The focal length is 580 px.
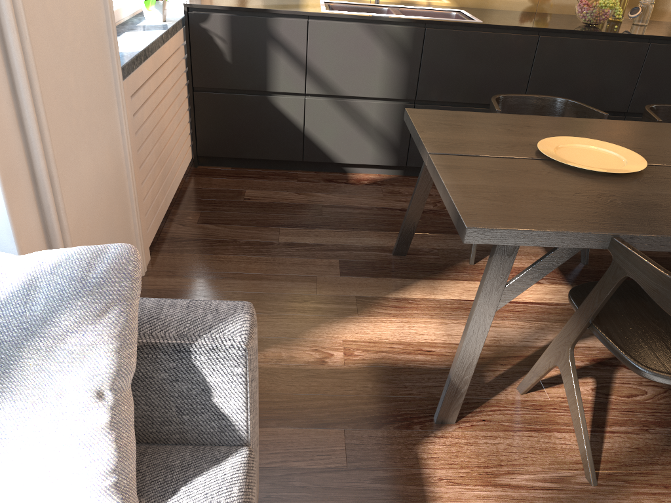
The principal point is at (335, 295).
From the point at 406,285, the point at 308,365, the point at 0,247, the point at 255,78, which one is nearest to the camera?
the point at 0,247

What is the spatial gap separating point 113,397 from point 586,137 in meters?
1.96

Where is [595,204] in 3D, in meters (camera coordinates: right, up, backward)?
(0.74, 0.26, -1.64)

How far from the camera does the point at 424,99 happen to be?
331 centimetres

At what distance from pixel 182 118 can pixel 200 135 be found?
0.67ft

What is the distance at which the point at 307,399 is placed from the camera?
1868 millimetres

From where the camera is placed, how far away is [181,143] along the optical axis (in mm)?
3135

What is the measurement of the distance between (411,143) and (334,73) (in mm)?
608

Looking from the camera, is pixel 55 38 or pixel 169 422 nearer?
pixel 169 422

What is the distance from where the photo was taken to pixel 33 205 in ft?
4.65

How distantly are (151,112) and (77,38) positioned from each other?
871 mm

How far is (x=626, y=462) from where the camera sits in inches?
68.2

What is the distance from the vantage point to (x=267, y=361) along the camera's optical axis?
6.60 ft

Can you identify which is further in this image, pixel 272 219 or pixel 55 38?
pixel 272 219

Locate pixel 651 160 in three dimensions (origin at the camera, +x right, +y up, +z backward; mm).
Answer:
(1094, 467, -2006)

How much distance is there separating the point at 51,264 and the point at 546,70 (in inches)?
122

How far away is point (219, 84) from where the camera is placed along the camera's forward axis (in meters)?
3.22

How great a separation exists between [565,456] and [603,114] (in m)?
1.59

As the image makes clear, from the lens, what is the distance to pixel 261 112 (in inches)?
130

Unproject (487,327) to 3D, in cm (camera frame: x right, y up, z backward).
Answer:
(44, -9, -168)

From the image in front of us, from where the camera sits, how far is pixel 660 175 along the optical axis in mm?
1880

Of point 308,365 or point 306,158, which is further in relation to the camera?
point 306,158

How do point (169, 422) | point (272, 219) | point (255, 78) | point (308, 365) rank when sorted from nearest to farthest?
point (169, 422) < point (308, 365) < point (272, 219) < point (255, 78)
